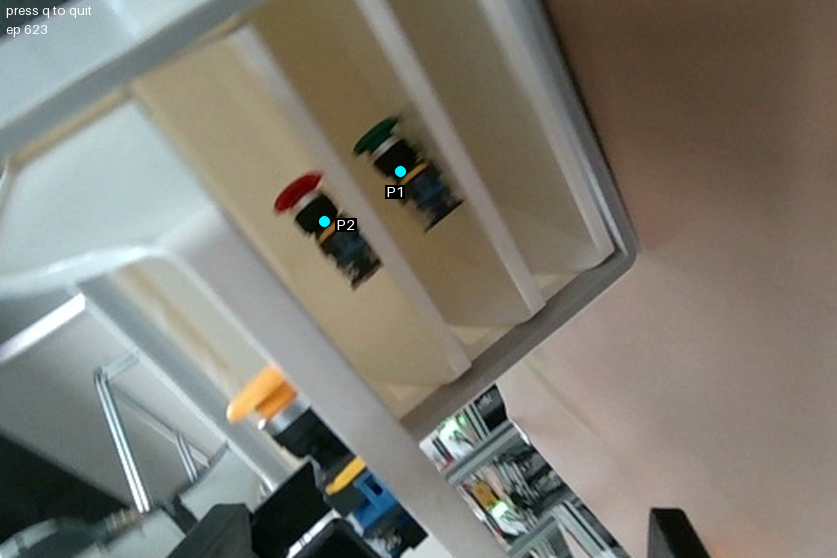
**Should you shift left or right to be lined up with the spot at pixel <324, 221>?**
left

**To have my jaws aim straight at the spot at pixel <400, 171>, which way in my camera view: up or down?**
up

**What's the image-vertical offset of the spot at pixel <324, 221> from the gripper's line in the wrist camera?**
up 0.08 m

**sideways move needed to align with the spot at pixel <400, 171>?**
left 0.05 m

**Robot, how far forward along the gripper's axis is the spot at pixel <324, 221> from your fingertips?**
0.28 m

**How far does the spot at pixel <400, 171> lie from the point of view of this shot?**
0.46 m

